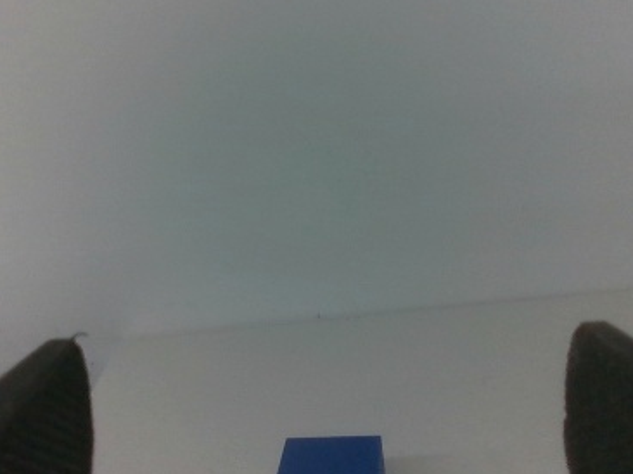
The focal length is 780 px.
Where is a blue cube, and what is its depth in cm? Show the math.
Pixel: (331, 469)
Edge pixels: (279, 467), (383, 467)
Span in pixels = 383 - 279 = 104 px
True span ≈ 5.1 cm
Distance = focal length × true span / span in pixels = 780 × 5.1 / 104 = 38.2 cm
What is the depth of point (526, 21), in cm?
58.1
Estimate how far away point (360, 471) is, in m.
0.378
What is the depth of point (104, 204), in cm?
63.4
